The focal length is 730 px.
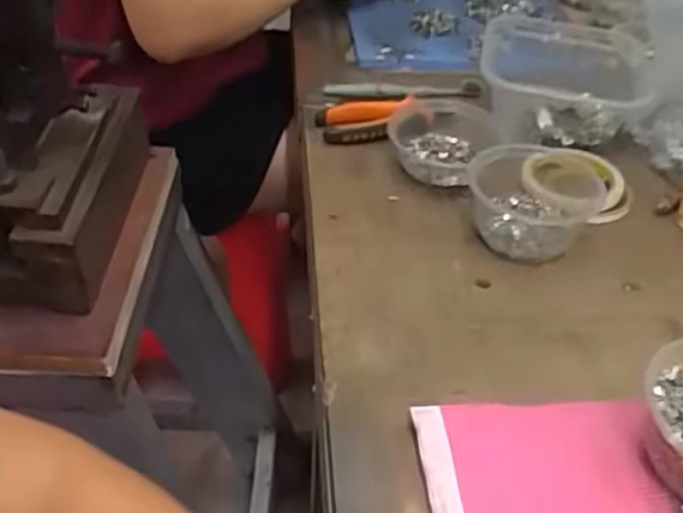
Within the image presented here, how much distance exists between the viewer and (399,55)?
0.864 m

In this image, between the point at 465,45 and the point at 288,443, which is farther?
the point at 288,443

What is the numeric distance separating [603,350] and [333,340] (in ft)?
0.703

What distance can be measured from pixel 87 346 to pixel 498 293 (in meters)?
0.330

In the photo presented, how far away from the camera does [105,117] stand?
0.670 m

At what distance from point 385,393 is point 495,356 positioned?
94 mm

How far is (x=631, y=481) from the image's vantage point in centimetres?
45.4

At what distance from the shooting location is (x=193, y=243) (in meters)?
0.869

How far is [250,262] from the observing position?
157.1 cm

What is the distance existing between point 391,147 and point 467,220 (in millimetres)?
126

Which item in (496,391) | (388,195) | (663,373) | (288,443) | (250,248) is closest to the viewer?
(663,373)

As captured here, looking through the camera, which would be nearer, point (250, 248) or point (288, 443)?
point (288, 443)

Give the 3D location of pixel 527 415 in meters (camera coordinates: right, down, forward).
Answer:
(0.126, 0.107, 0.490)

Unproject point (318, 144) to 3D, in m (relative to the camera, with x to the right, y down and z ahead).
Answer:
(-0.023, -0.113, 0.746)

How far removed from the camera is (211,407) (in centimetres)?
111.2

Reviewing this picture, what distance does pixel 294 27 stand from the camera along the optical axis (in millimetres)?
928

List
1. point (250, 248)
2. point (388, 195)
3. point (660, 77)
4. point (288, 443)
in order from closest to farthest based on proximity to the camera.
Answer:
1. point (388, 195)
2. point (660, 77)
3. point (288, 443)
4. point (250, 248)

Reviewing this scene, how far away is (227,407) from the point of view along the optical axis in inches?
43.51

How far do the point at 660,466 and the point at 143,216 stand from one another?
1.558ft

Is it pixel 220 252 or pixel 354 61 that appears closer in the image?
pixel 354 61

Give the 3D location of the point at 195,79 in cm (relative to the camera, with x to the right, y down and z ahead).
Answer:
(-22.1, -26.7, 112.7)

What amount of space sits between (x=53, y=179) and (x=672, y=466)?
48.2cm

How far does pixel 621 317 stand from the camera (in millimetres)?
587
